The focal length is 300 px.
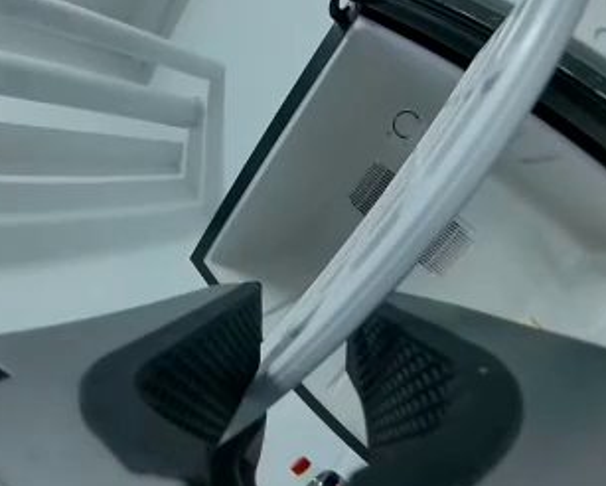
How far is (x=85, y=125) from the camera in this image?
92.5cm

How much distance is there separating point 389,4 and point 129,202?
107.2cm

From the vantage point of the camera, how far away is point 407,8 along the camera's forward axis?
0.190 m

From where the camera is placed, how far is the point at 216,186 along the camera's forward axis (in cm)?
114.7

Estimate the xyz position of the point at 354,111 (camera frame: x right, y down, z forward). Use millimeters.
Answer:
(73, -180, 382)

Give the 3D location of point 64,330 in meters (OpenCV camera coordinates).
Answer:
(-0.063, 0.028, 0.071)

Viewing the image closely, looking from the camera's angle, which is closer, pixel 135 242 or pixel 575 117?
pixel 575 117

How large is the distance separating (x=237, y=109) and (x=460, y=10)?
98.5 centimetres

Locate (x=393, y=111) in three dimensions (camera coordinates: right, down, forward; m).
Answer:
(0.150, -0.206, 0.436)

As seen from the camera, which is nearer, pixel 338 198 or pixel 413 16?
pixel 413 16

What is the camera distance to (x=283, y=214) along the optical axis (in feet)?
1.529

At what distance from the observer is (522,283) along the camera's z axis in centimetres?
41.3

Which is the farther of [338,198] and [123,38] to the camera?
[123,38]

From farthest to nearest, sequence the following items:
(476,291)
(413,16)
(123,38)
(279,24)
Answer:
(279,24) > (123,38) > (476,291) > (413,16)

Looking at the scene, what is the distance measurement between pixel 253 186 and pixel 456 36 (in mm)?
273

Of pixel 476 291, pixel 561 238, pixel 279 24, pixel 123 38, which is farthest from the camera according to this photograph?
pixel 279 24

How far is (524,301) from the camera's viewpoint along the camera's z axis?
16.32 inches

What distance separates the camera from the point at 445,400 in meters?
0.072

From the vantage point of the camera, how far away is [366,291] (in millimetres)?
65

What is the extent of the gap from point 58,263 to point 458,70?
37.84 inches

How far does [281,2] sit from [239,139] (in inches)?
21.15

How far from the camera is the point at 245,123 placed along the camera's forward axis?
1.004 metres

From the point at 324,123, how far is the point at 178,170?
112.3 cm
